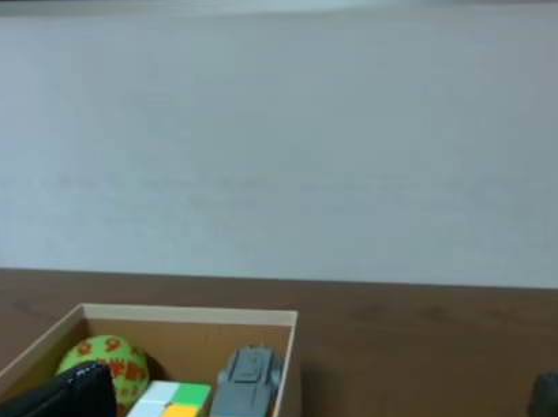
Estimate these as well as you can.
**does the gripper need to shift right to line up with the box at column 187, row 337
True or false?**
False.

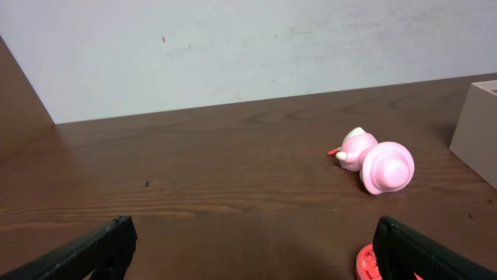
**does the gripper need to shift right to line up with the pink toy at column 384, row 162
True or false?**
True.

